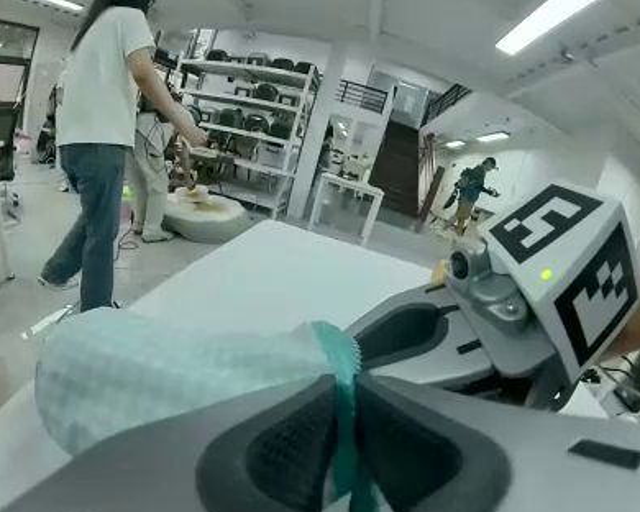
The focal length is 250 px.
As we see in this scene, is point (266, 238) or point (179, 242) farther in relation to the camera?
point (179, 242)

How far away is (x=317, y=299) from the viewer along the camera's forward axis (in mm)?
373

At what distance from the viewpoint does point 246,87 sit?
115.68 inches

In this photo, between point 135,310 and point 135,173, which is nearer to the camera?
point 135,310

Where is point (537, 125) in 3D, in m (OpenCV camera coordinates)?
(3.826, -2.367, 3.176)

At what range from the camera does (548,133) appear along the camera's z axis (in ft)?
9.978

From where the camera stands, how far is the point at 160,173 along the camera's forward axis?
1649 millimetres

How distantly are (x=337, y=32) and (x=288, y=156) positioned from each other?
1.972m

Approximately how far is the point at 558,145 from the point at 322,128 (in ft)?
12.773

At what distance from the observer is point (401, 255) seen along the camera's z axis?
10.732 feet

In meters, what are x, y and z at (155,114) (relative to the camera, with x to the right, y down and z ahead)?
(-1.151, -0.973, 1.424)

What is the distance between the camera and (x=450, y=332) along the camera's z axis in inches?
4.84

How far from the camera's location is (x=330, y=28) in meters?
2.724

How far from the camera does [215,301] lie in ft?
1.001

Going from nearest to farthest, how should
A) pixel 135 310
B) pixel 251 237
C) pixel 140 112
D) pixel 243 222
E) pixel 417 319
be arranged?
pixel 417 319 → pixel 135 310 → pixel 251 237 → pixel 140 112 → pixel 243 222

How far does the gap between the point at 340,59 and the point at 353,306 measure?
3.742 meters

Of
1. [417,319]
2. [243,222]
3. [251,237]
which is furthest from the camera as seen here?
[243,222]

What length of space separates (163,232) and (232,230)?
601 millimetres

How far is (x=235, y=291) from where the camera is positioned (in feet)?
1.107

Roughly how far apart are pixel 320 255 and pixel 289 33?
391.5cm

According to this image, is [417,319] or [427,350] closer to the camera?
[427,350]

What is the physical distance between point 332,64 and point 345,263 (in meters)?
3.569

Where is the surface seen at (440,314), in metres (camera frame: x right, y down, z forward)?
(0.078, 0.038, 0.147)
